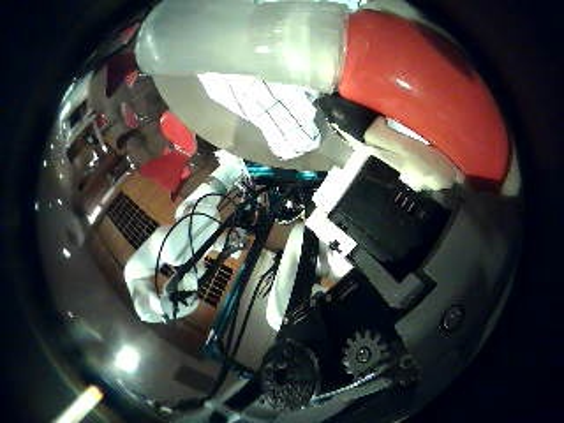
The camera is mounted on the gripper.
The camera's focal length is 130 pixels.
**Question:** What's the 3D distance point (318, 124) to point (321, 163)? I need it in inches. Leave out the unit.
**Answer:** 4.1

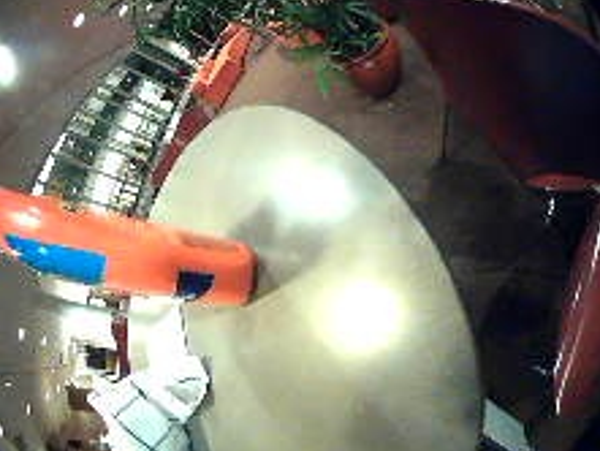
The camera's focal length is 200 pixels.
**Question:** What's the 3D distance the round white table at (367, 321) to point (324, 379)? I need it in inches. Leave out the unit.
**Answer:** 1.7

